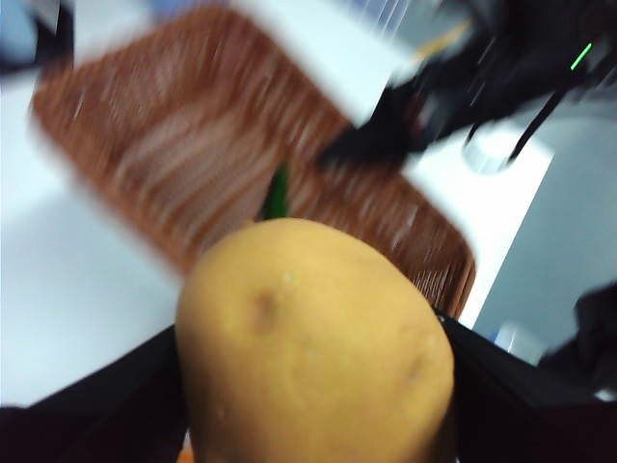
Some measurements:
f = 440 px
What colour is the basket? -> Reddish brown
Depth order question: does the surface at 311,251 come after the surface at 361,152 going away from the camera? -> no
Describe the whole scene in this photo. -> A yellow-brown, potato-like object fills the lower middle of the view, close to the camera, with dark shapes on either side of it. Behind it, a brown basket sits on a white surface, with something dark green near its middle. The background is blurred, and a dark mechanical-looking object reaches in from the upper right.
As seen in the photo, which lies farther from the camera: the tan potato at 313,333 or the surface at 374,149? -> The surface at 374,149 is the more distant one.
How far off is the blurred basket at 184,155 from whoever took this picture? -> Looks like 0.428 m.
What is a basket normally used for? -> It is normally used for holding, storing or carrying things.
